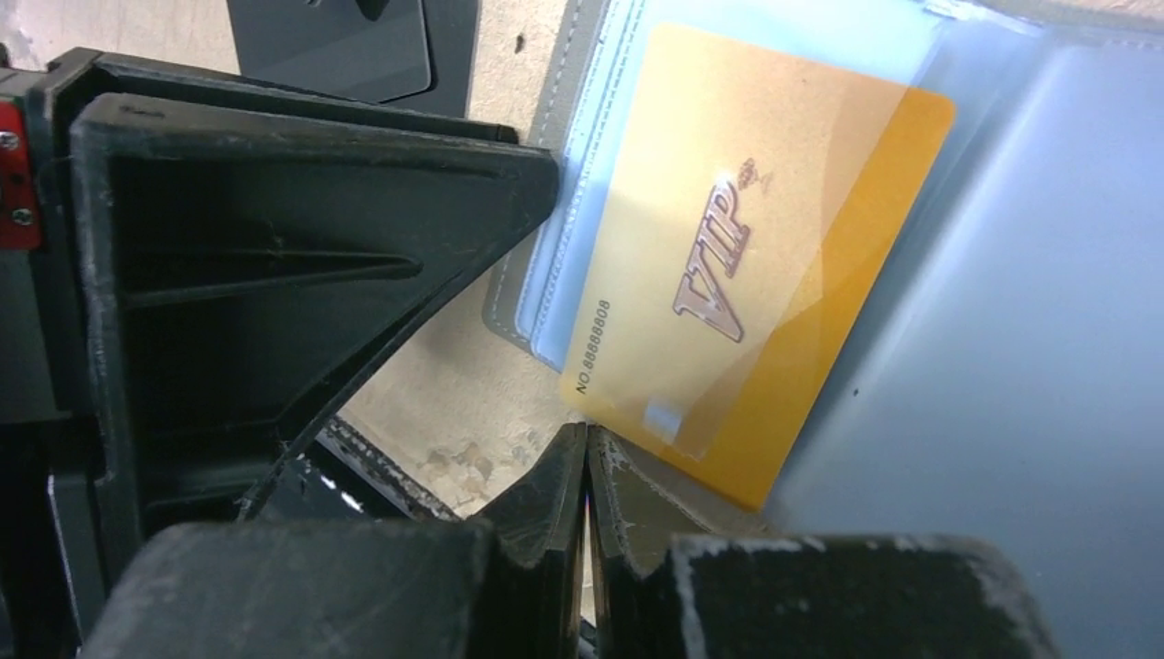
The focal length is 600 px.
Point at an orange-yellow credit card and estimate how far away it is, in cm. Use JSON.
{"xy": [777, 154], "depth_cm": 10.4}
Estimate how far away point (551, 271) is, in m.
0.141
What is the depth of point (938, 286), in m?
0.105
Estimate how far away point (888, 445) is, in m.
0.117
